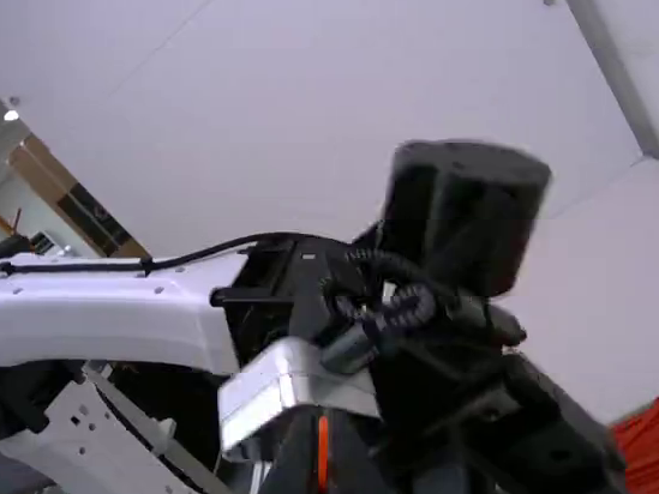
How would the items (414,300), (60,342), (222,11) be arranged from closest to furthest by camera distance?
1. (414,300)
2. (60,342)
3. (222,11)

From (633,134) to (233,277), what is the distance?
2.562 ft

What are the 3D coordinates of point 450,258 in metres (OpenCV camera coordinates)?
(0.053, 0.005, 0.206)

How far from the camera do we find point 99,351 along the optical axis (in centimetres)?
26.9

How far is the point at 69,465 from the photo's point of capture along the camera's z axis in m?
0.34

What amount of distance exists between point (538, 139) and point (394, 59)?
269 millimetres

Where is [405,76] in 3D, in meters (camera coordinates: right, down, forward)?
(0.116, -0.262, 0.733)

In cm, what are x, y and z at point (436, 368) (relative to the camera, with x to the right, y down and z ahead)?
(3.8, 4.3, 16.5)

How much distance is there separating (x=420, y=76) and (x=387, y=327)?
0.67m

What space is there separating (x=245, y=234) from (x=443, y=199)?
0.65m

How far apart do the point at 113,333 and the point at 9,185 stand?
11.735 ft

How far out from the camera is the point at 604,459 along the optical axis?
0.16 metres

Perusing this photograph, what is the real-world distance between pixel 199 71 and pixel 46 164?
2333mm

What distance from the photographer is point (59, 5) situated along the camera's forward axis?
0.69m

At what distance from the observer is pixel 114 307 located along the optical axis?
9.91 inches

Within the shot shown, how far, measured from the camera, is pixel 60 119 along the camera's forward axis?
29.43 inches

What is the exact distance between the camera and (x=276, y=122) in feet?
2.48

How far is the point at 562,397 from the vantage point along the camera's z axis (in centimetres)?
16.0

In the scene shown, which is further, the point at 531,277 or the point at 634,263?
the point at 531,277

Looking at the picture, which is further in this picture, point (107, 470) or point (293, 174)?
point (293, 174)

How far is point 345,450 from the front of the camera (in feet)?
0.24

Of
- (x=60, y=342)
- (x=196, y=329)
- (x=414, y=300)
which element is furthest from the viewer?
(x=60, y=342)

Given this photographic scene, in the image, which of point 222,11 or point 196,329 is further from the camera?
point 222,11
